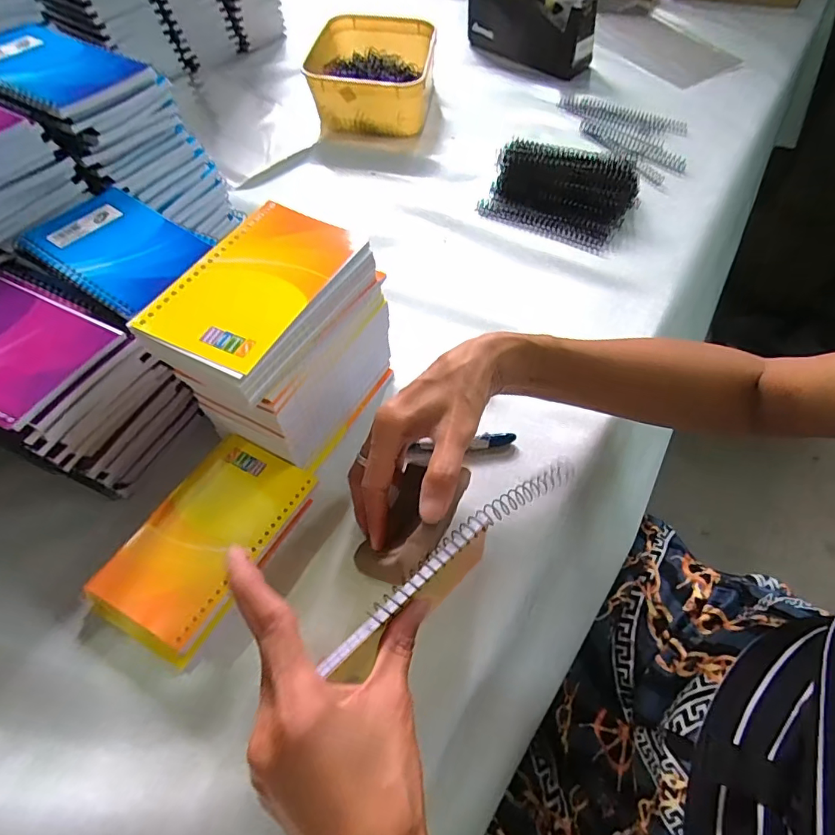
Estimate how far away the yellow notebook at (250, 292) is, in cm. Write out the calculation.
Edge pixels: (326, 222), (186, 373)
Actual size ≈ 13.1 cm
Size in the image = sqrt((326 - 186)^2 + (373 - 222)^2) = 206 px
Focal length ≈ 480 px
Distance = focal length * actual size / size in the image = 480 * 13.1 / 206 = 30.5 cm
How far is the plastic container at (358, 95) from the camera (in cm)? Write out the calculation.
Edge pixels: (302, 70), (433, 70)
Actual size ≈ 18.3 cm
Size in the image = 433 - 302 = 131 px
Distance = focal length * actual size / size in the image = 480 * 18.3 / 131 = 67.1 cm
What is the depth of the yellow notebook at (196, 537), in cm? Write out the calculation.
Edge pixels: (268, 452), (129, 634)
Actual size ≈ 16.0 cm
Size in the image = sqrt((268 - 129)^2 + (634 - 452)^2) = 229 px
Distance = focal length * actual size / size in the image = 480 * 16.0 / 229 = 33.5 cm
